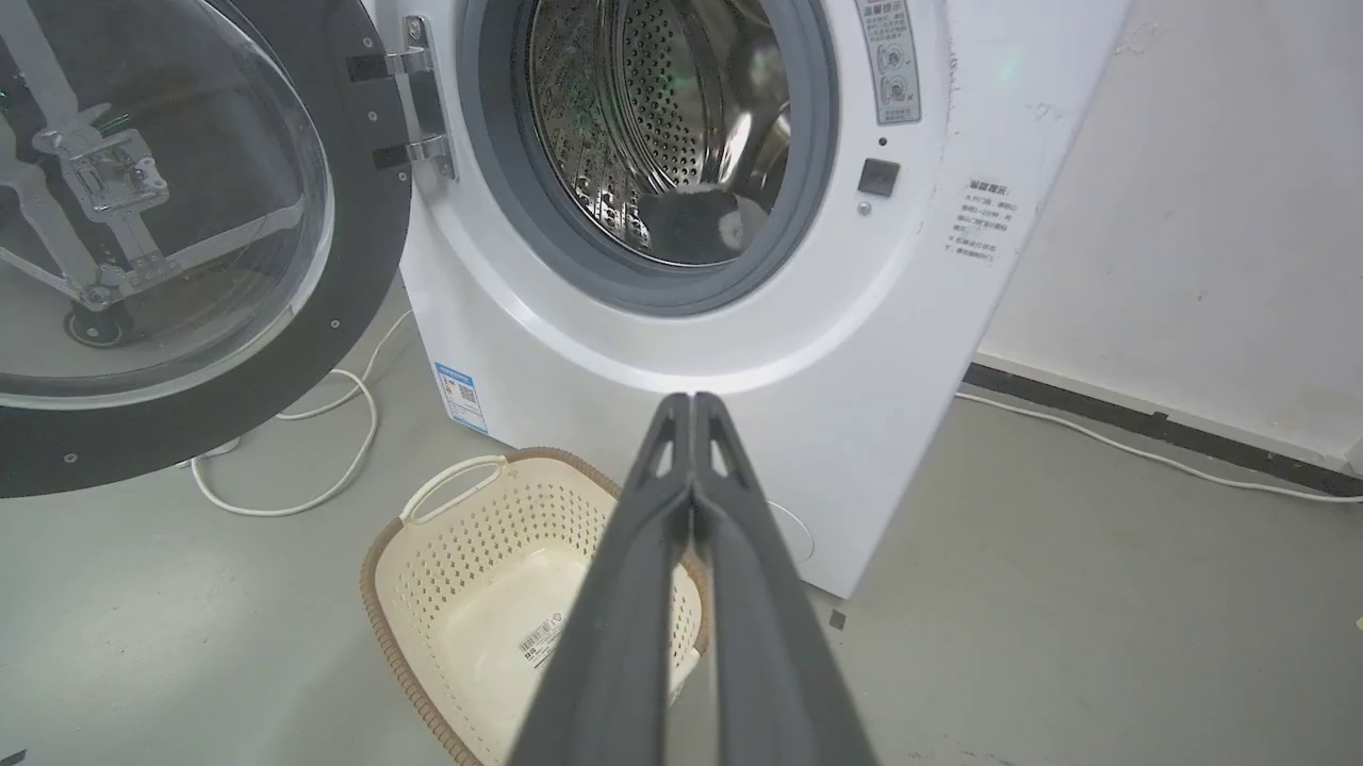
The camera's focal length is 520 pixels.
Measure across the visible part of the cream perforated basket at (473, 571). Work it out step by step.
Real size ≈ 26.1 cm
Opposite edges: (415, 708), (525, 450)
Size in the image = √((525 − 415)² + (708 − 450)²) = 280 px
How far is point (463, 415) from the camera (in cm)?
76.1
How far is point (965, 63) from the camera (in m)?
0.28
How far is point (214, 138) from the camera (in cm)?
34.8
